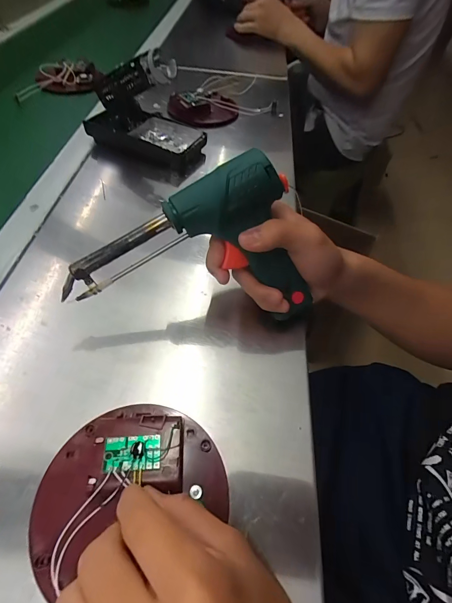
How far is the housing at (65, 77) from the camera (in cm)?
59.3
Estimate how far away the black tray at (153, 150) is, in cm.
46.9
